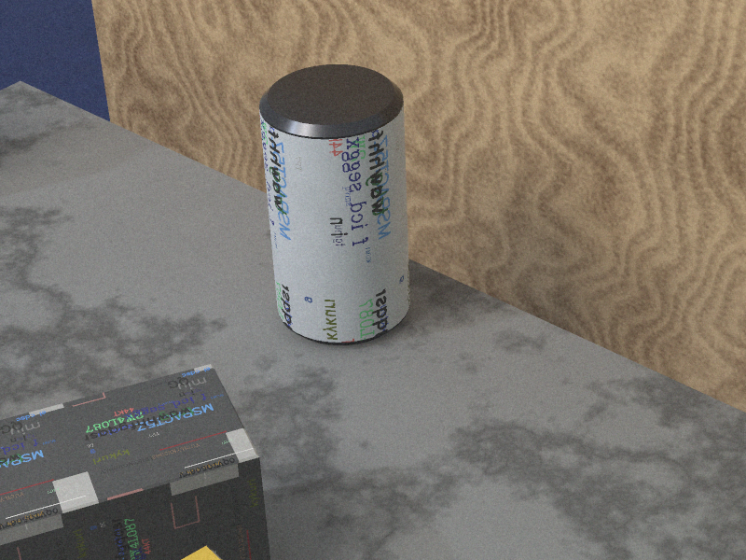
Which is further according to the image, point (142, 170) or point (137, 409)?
point (142, 170)

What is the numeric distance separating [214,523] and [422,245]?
35.9cm

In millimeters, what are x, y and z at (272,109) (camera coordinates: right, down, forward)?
(-45, -76, 708)

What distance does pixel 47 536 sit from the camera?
1.876ft

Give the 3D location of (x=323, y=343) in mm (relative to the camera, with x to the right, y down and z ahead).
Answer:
(-24, 30, 762)

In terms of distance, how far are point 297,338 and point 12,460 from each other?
8.15 inches

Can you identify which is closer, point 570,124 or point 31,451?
point 31,451

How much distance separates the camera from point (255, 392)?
73.7cm

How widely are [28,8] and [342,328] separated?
8.336ft

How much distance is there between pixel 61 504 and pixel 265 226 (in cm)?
30.8

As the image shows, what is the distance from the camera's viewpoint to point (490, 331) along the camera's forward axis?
0.769 metres

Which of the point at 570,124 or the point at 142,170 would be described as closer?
the point at 570,124

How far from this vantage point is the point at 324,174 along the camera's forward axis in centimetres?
70.4

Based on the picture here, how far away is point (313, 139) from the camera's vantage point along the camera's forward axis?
0.695m

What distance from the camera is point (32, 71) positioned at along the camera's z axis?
114.72 inches

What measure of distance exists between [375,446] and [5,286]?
0.235 m

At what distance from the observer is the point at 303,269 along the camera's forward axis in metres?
0.739

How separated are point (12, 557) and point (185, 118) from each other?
1.657 ft

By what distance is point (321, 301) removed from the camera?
74.6 cm

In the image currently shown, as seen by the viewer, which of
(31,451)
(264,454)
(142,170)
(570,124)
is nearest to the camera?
(31,451)

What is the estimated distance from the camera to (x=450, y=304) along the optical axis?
0.788m

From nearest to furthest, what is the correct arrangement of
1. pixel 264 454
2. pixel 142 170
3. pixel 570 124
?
pixel 264 454
pixel 570 124
pixel 142 170

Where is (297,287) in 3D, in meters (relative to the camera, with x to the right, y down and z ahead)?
(-0.036, 0.003, 0.748)
